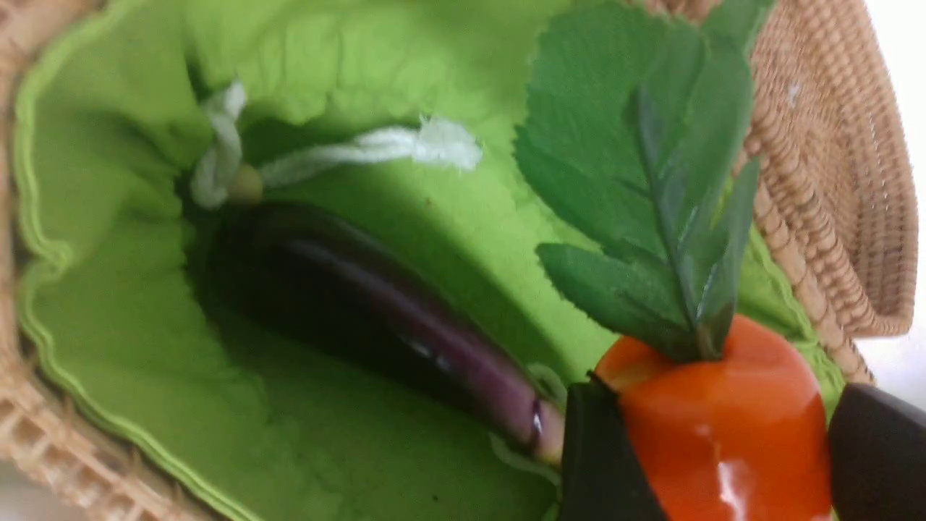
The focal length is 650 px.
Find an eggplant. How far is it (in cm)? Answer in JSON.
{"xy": [304, 272], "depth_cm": 20.1}
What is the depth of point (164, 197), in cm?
17.5
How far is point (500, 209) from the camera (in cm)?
27.2
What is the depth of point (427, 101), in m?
0.24
